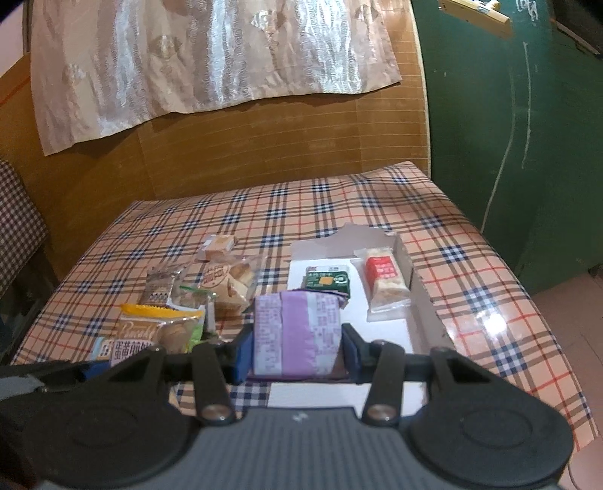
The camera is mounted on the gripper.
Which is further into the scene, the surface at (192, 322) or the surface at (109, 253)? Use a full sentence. Of the two, the surface at (192, 322) and the surface at (109, 253), the farther is the surface at (109, 253).
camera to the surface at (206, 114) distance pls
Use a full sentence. The range from the camera to the surface at (206, 114) is 75.6 cm.
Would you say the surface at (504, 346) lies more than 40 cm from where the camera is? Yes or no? No.
